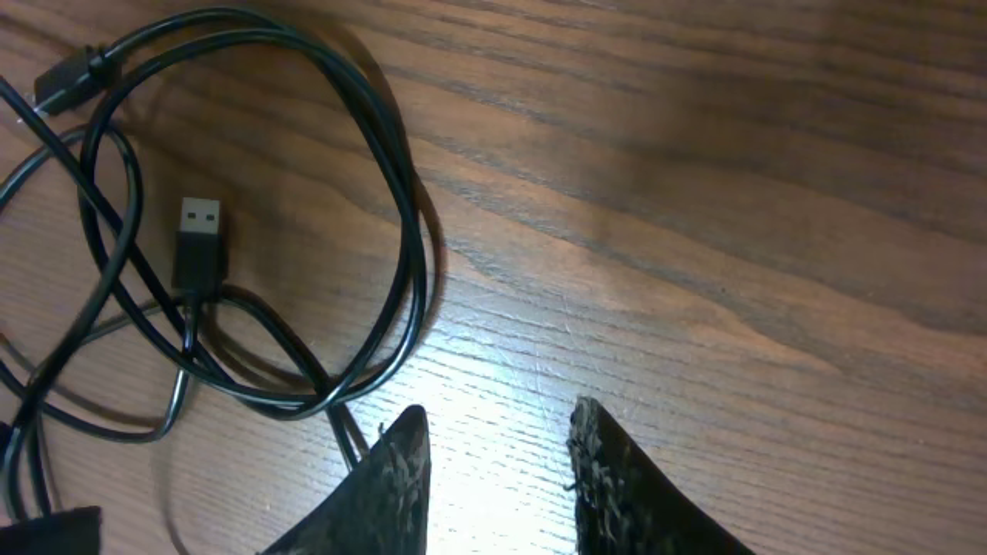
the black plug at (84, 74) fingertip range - 20.3 centimeters
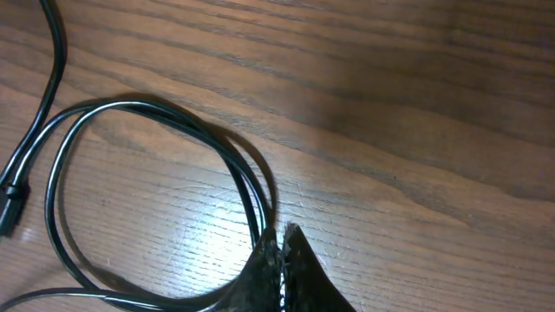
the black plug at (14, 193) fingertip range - 17.7 centimeters
